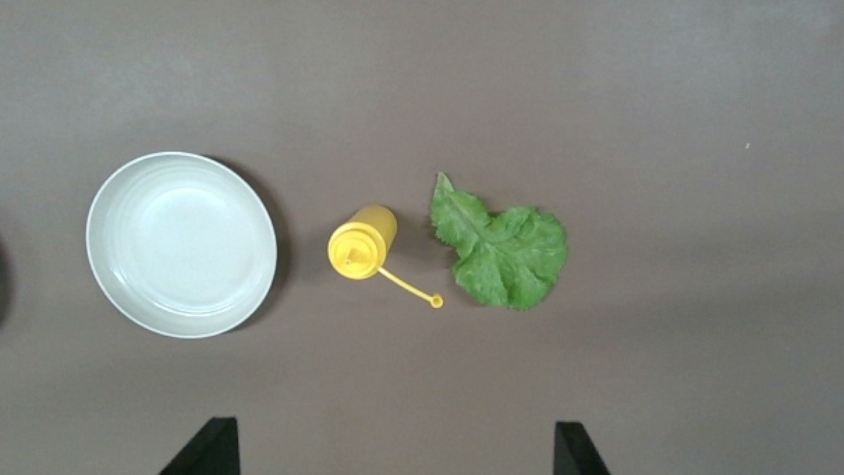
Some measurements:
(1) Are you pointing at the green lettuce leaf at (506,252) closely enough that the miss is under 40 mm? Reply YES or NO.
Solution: NO.
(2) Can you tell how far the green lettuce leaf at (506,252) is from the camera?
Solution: Roughly 564 mm.
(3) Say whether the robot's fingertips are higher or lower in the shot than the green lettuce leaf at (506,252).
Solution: Lower.
